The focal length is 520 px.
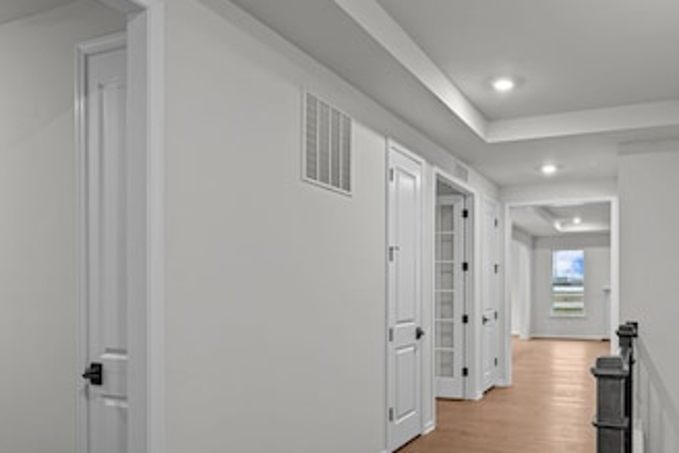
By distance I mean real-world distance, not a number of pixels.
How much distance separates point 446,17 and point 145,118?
1757 millimetres

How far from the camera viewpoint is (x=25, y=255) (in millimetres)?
2983

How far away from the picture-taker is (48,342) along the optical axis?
9.33 feet

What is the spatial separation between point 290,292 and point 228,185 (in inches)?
27.7

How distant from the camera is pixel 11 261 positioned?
9.97ft

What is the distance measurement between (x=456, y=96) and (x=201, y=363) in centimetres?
274

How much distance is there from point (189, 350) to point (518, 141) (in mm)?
3561

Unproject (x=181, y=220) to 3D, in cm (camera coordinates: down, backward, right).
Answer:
(-1, -238, -62)

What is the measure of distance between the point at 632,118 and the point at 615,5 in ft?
5.67

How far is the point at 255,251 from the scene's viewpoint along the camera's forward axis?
2.76 metres

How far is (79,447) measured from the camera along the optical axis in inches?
103

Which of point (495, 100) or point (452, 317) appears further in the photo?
point (452, 317)

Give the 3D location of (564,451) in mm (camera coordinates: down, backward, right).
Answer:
(1804, -3683, 1790)

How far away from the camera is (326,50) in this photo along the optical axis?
10.3 ft

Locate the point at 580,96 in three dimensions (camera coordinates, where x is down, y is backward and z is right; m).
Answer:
(-1.06, -4.03, 1.98)

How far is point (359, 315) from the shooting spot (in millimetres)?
3637

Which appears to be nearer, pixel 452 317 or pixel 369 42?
pixel 369 42

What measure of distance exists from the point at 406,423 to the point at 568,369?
4553mm

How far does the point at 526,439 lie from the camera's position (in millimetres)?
4067

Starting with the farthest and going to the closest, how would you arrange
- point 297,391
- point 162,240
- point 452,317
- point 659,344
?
point 452,317 > point 659,344 > point 297,391 > point 162,240

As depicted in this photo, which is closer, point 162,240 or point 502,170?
point 162,240

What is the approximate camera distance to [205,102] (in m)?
2.55

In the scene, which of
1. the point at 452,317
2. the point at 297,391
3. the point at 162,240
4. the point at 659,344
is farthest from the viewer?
the point at 452,317
